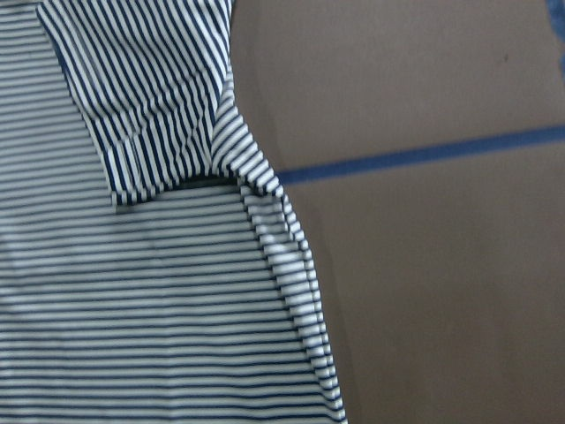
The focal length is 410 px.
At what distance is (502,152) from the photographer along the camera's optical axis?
0.795ft

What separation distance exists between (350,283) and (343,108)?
0.358ft

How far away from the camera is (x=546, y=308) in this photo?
9.08 inches

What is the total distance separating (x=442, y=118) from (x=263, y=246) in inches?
5.26

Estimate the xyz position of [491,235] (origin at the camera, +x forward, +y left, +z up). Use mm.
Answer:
(239, -121, -14)

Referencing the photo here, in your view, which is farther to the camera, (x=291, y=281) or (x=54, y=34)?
(x=54, y=34)

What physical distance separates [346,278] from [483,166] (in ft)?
0.346

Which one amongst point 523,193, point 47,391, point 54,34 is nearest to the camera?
point 523,193

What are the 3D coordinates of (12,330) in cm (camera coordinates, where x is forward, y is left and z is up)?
(26.9, 17.9, -7.9)

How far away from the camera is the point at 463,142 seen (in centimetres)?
24.6

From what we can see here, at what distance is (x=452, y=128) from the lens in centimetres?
24.7

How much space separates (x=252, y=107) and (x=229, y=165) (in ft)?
0.157

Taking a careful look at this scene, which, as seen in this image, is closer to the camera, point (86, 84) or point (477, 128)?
point (477, 128)

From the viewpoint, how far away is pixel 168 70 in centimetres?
26.7

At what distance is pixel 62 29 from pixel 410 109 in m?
0.244

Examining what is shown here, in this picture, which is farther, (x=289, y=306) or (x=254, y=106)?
(x=254, y=106)

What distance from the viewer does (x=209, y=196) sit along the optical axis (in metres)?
0.259

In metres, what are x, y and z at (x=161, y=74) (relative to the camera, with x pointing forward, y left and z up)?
(0.268, 0.080, 0.089)

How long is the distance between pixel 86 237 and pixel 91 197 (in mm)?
26

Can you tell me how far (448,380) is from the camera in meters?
0.234

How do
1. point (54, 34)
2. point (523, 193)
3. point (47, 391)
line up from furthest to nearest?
point (54, 34), point (47, 391), point (523, 193)

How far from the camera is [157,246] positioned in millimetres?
259

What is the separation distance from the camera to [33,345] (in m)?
0.266
